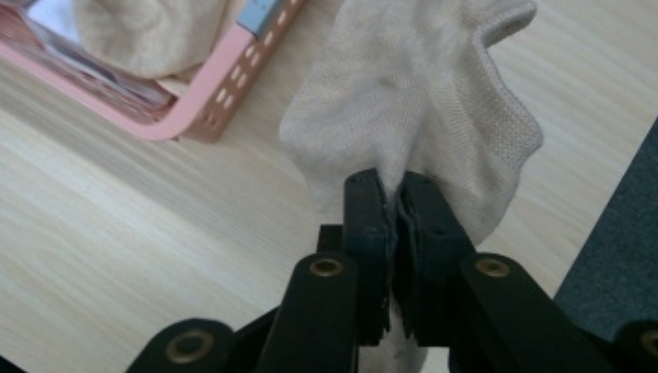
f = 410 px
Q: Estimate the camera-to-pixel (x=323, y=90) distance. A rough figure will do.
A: approximately 5 inches
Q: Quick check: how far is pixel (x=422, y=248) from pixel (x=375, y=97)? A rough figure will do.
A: approximately 2 inches
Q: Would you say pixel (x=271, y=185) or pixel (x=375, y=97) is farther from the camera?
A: pixel (x=271, y=185)
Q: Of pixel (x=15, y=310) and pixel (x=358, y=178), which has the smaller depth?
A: pixel (x=358, y=178)
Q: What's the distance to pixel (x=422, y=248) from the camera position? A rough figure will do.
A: approximately 3 inches
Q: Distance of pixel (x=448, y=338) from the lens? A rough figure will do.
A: approximately 3 inches
